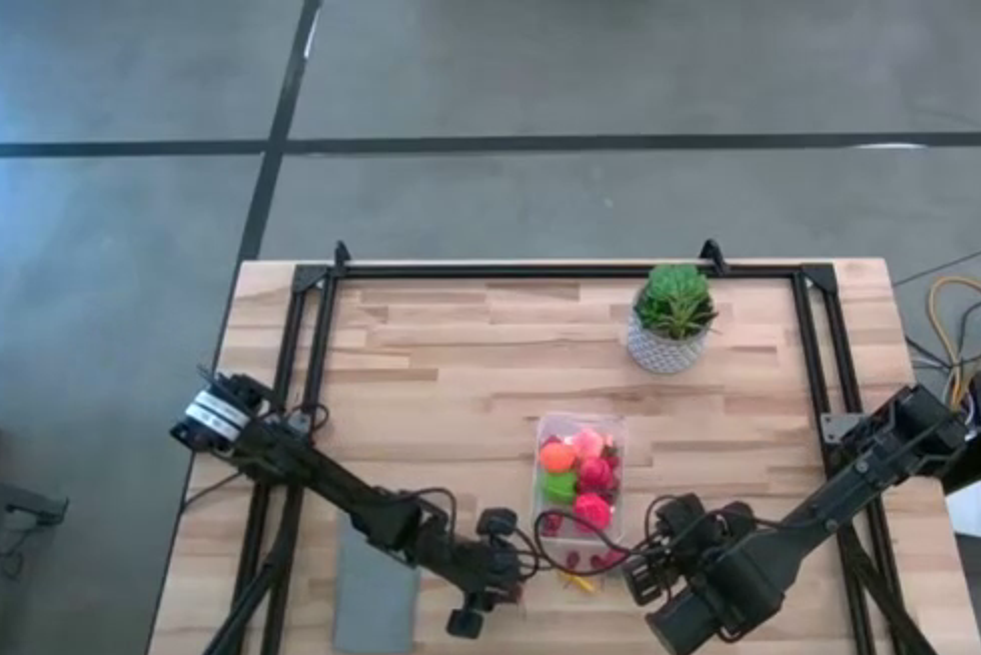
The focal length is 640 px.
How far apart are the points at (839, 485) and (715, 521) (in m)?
0.217
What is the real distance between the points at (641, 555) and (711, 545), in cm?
8.8
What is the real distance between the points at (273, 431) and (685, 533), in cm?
58.6
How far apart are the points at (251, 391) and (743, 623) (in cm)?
57.8
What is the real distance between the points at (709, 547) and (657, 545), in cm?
8.6
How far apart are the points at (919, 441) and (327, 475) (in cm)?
64.2
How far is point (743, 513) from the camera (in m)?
0.809
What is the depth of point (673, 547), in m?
0.774
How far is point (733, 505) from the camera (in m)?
0.822
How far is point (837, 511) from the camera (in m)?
0.622
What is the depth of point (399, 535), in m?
0.803
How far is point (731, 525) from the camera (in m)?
0.805
